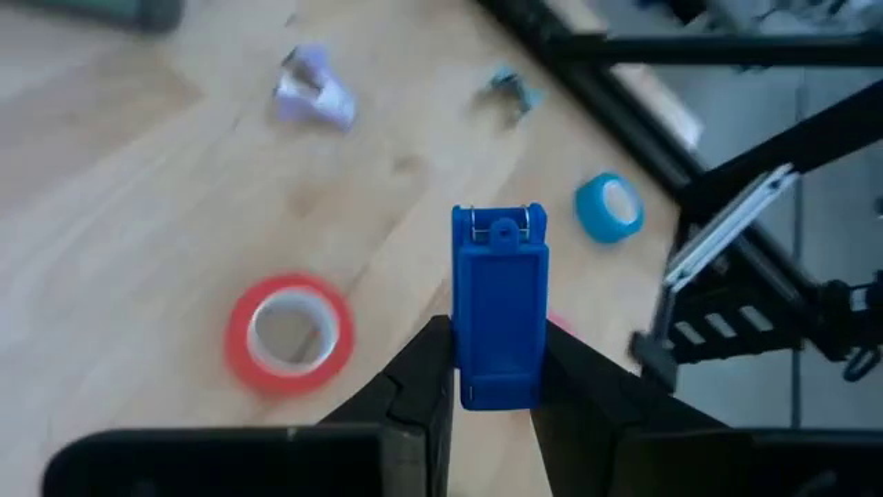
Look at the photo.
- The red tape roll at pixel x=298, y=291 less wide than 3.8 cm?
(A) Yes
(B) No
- B
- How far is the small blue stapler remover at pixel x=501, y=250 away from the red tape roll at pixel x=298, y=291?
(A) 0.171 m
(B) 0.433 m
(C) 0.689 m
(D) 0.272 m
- A
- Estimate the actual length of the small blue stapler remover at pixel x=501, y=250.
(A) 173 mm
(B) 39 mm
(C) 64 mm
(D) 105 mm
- B
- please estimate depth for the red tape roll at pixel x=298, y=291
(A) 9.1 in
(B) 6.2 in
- A
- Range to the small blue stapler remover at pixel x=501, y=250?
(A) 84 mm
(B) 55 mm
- A
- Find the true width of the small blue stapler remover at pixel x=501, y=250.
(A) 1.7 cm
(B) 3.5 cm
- A
